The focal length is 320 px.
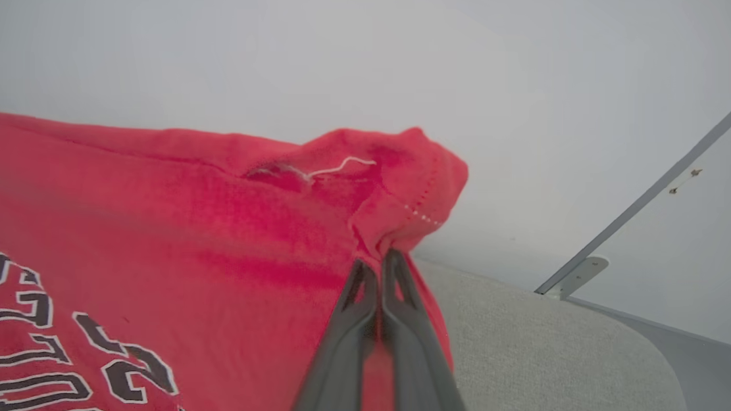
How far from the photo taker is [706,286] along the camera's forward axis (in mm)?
581

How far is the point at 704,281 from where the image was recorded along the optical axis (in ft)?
1.887

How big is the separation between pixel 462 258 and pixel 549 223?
17.9 centimetres

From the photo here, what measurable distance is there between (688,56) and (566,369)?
35.0 centimetres

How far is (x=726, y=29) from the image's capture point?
0.886 ft

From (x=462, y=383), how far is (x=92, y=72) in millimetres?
631

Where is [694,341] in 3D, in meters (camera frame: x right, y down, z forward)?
(0.725, 0.301, 0.674)

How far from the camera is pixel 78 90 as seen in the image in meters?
0.471

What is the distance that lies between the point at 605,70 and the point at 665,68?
5.5cm

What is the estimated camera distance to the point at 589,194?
0.456m

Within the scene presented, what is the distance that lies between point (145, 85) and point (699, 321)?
114.3 centimetres

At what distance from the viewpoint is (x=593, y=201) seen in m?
0.464

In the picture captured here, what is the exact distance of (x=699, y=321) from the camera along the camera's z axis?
26.18 inches

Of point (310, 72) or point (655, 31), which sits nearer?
point (655, 31)

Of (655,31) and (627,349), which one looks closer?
(655,31)

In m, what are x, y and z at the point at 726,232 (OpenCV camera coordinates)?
(0.578, 0.043, 0.486)

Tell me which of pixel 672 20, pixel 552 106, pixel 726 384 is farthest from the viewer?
pixel 726 384

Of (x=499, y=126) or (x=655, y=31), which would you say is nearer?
(x=655, y=31)

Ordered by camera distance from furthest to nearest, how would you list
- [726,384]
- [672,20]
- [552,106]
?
[726,384] → [552,106] → [672,20]

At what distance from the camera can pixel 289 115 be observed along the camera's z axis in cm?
47.5

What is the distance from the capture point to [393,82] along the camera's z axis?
1.300ft

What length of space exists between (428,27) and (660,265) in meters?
0.609

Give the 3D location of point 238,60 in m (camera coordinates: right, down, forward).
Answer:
(-0.165, -0.188, 0.423)
